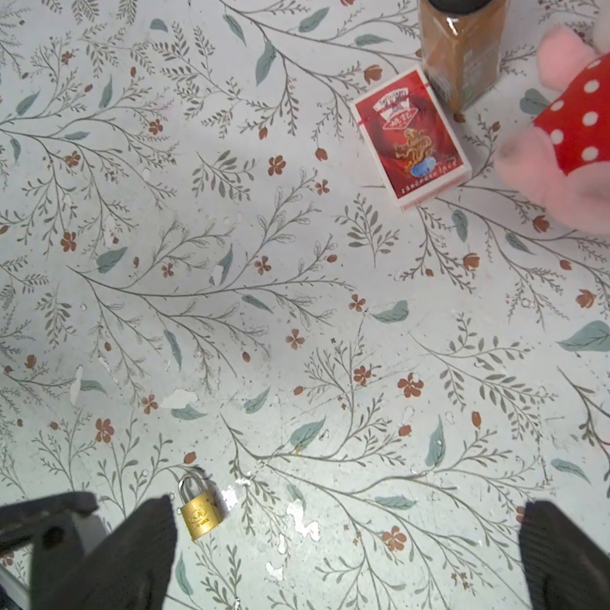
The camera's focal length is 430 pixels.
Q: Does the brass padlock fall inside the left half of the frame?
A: yes
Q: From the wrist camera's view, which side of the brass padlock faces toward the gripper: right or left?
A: right
